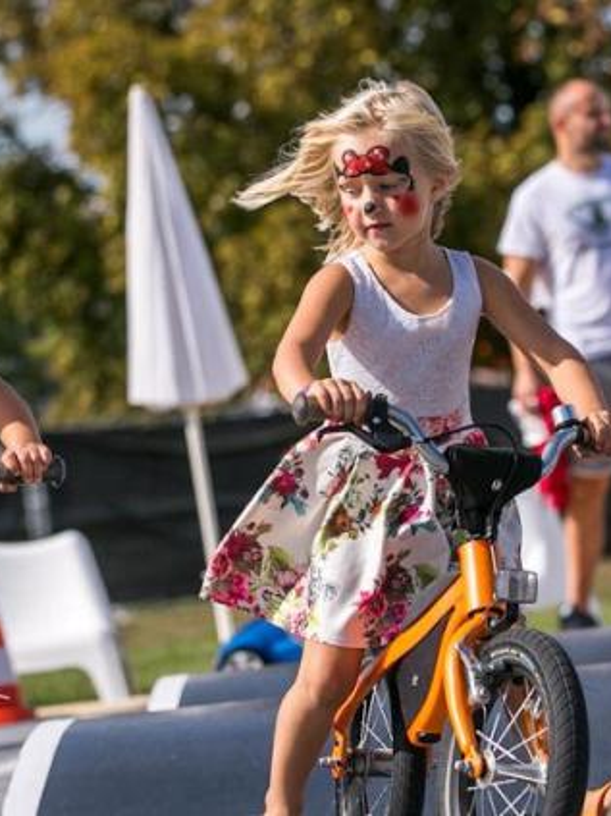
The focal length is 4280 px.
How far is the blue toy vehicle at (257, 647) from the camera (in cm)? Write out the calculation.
Endpoints: (215, 659), (300, 646)
True span ≈ 33.8 cm
Span in pixels = √((300 − 215)² + (659 − 646)²) = 86 px
Depth = focal length × true span ÷ span in pixels = 4280 × 33.8 ÷ 86 = 1682.1 cm
